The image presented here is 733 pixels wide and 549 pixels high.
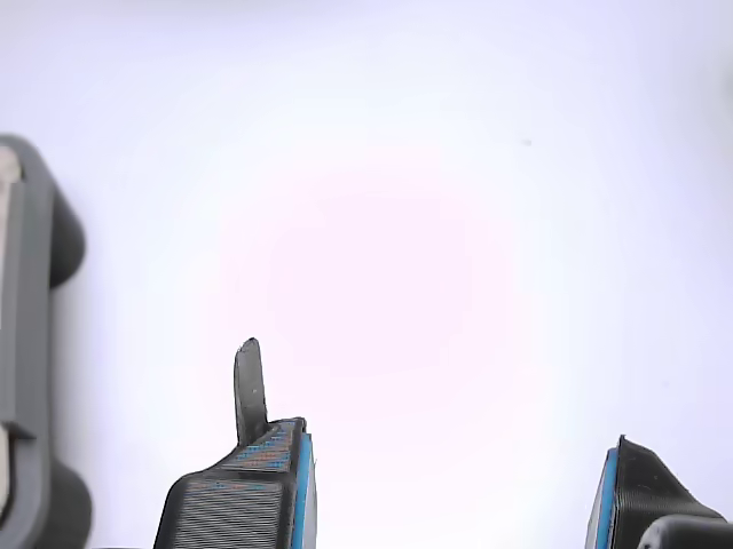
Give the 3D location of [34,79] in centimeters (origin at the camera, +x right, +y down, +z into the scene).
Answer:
(-17.6, -10.9, 35.1)

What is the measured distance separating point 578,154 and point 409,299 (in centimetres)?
10.2

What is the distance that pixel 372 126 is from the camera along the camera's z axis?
1.101 ft

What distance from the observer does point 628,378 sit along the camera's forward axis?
288 millimetres

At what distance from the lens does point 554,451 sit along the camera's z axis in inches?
10.90

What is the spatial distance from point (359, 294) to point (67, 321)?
0.120 metres

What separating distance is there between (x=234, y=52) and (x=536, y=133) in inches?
5.76

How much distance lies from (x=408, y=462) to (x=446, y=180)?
11.8 cm

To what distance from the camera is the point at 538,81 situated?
1.141 ft

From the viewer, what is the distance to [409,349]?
0.963ft

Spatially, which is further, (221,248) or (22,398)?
(221,248)

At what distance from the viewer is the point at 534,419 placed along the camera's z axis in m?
0.282

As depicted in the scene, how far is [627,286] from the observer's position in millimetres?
304

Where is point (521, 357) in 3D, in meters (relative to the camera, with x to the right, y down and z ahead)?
(0.053, 0.024, 0.292)

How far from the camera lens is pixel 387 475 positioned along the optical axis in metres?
0.274

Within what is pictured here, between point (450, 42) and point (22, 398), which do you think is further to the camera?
point (450, 42)

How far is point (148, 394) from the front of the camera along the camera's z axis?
11.24 inches

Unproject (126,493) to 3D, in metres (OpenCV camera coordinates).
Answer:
(-0.093, 0.074, 0.269)

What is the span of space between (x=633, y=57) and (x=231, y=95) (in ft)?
0.641

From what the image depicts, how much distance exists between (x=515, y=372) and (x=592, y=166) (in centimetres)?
10.1
